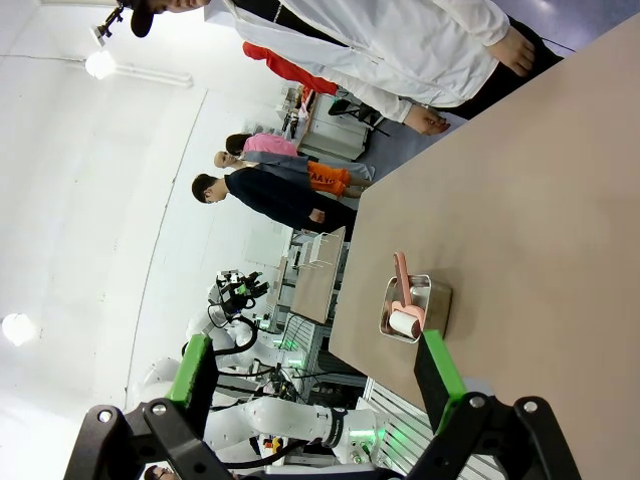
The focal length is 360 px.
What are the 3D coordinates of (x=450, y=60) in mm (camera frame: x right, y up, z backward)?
(306, 423, -752)

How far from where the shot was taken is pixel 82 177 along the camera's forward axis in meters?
4.60

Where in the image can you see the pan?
(417, 300)

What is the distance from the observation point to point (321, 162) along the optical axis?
437.4 cm

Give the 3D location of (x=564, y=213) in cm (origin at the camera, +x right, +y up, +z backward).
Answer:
(32.9, 3.7, -41.6)

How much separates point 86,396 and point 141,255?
91.97 inches

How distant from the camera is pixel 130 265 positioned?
4775 millimetres

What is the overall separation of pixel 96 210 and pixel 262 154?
10.206 feet

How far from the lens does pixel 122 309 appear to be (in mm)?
4666

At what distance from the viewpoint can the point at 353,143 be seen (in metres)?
4.13

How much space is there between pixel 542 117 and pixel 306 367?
1876 mm

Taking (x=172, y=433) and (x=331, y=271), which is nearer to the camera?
(x=172, y=433)

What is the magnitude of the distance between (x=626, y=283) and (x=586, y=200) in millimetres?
129

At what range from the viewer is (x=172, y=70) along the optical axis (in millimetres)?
4896

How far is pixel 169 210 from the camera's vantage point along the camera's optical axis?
5.04 meters

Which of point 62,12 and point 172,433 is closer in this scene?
point 172,433

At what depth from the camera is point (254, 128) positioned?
5588mm

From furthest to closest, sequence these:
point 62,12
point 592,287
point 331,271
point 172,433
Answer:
point 62,12 → point 331,271 → point 592,287 → point 172,433
